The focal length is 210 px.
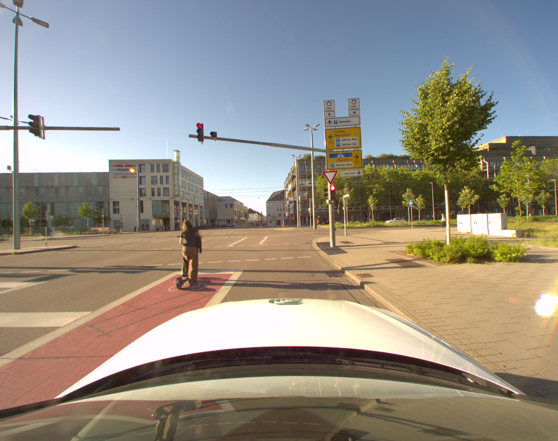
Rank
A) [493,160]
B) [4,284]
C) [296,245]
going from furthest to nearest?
1. [493,160]
2. [296,245]
3. [4,284]

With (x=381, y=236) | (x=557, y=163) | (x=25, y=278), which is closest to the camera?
(x=25, y=278)

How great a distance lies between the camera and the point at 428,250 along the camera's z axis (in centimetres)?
675

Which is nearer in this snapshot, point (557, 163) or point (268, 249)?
point (268, 249)

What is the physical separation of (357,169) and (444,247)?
5957 mm

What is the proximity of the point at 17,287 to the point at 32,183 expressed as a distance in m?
84.4

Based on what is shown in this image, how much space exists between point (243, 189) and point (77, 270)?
28.2 meters

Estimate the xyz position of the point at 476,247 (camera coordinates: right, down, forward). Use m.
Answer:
(5.90, 0.86, 6.37)

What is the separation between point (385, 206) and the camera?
223 ft

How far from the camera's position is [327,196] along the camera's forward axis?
6136cm

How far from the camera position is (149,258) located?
28.7 ft

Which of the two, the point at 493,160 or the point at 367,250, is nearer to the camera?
the point at 367,250

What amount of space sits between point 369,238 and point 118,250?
50.7 feet

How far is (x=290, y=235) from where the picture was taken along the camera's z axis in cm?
2057

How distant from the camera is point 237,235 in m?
22.6

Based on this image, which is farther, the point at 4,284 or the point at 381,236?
the point at 381,236

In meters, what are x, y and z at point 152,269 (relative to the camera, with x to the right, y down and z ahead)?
(-4.16, 1.59, 6.64)

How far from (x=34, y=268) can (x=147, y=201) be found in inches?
2468

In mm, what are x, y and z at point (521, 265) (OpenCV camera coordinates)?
(6082, 1170, 5314)

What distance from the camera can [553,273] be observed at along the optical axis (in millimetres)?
4556

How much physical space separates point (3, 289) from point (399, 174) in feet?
216

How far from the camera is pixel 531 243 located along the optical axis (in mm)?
8405

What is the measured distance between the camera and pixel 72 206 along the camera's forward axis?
195ft
